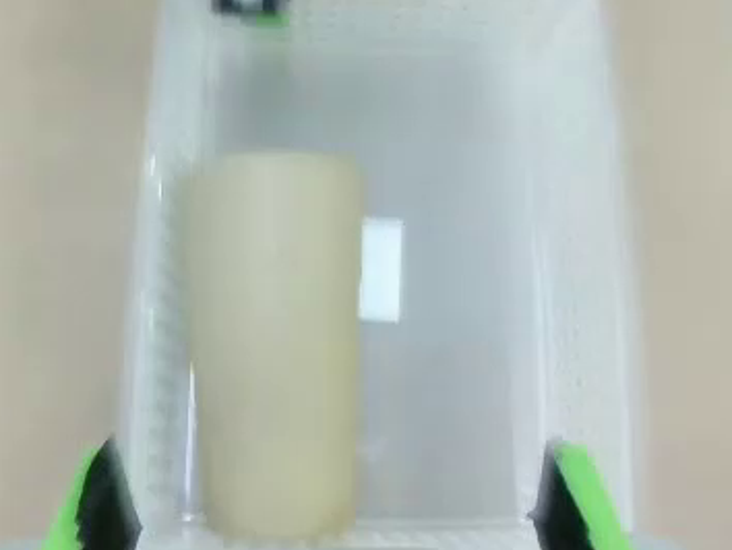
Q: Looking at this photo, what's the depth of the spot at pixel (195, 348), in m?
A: 0.301
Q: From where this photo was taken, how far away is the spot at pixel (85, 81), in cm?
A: 39.8
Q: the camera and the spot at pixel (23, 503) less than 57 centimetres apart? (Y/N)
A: Y
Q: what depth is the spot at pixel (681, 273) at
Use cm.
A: 40.7
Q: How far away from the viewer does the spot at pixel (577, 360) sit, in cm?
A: 38.8
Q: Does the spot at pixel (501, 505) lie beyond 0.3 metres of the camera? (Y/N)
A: Y
